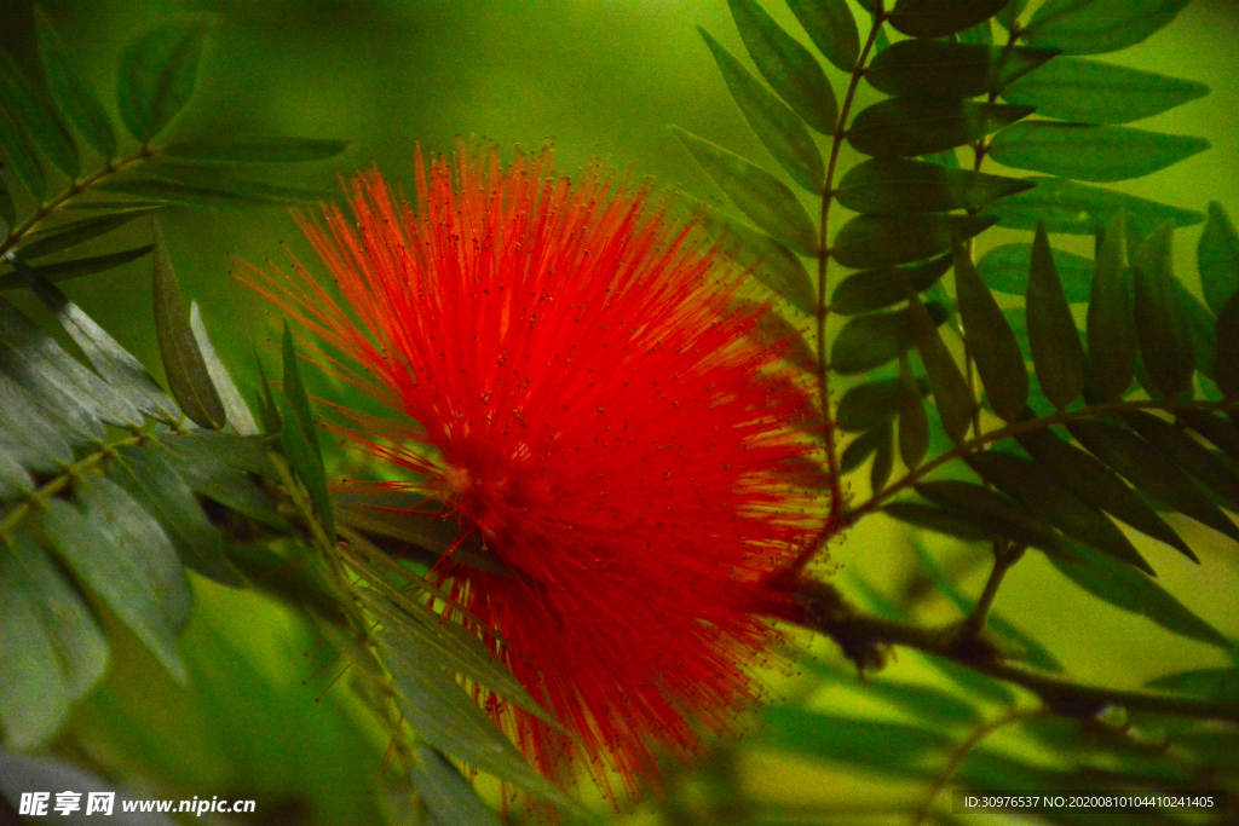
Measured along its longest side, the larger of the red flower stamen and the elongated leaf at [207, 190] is the red flower stamen.
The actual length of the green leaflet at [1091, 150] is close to 3 cm.
